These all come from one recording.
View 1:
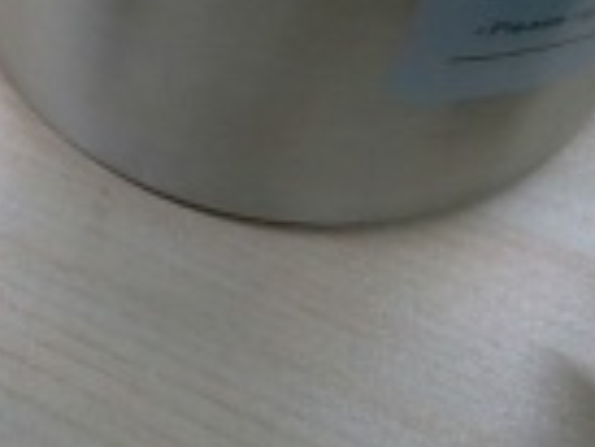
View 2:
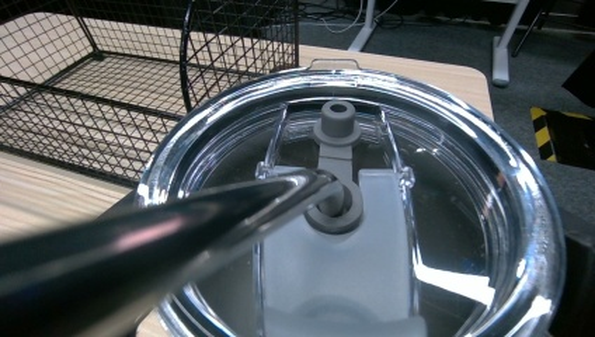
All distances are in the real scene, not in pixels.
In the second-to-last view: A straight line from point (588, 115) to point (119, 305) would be 5.8 centimetres long.
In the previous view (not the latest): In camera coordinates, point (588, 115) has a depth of 11.6 centimetres.
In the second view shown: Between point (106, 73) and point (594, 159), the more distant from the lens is point (594, 159).
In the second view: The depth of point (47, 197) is 27.4 centimetres.
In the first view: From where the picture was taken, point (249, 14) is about 8.0 centimetres away.
